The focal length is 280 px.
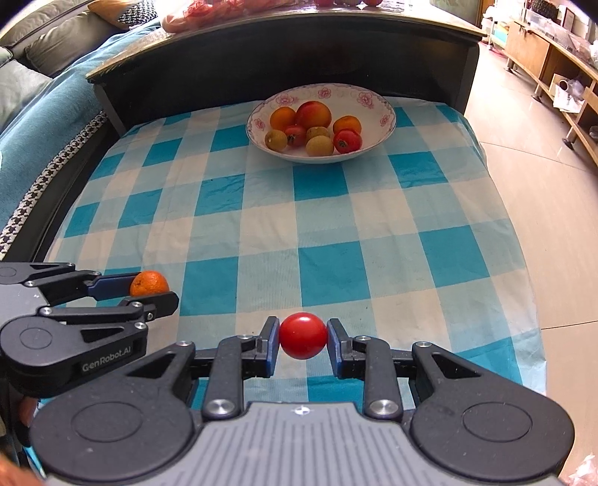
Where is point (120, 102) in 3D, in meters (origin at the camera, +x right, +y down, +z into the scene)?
(-0.338, -0.294, 0.377)

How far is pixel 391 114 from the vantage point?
28.8 cm

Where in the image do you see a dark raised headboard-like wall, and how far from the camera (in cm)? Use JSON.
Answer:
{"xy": [262, 64], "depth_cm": 33.2}

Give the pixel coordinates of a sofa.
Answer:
[45, 86]

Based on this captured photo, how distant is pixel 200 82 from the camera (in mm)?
360

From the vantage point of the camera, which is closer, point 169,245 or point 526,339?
point 526,339

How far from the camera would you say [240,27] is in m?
0.268

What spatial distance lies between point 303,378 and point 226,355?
12.7 centimetres

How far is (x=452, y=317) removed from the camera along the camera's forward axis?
0.641 feet

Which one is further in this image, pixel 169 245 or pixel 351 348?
pixel 169 245

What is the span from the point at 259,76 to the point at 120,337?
39.9 centimetres

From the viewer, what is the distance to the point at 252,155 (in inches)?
12.92

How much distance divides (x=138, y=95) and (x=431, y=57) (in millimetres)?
483

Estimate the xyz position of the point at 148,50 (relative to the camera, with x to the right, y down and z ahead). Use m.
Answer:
(-0.230, -0.315, 0.282)

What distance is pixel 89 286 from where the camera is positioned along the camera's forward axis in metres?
0.157

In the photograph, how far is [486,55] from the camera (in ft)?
3.878

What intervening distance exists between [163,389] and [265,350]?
1.81 inches

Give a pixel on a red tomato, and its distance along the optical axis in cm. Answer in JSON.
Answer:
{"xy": [303, 335], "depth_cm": 13.0}

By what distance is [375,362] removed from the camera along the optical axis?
0.080m

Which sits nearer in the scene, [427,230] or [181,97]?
[427,230]
